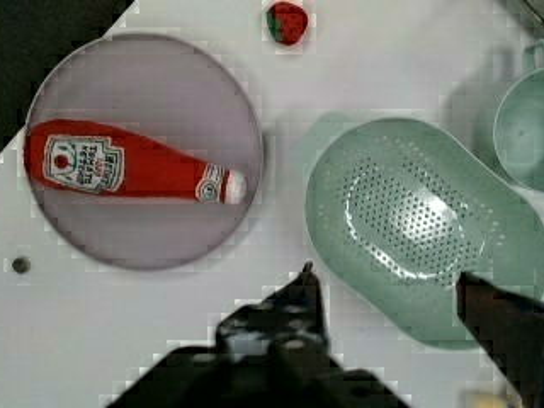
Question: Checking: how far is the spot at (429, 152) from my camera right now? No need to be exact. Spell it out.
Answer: Fifty-two centimetres

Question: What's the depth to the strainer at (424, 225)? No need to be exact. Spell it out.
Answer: Fifty-five centimetres

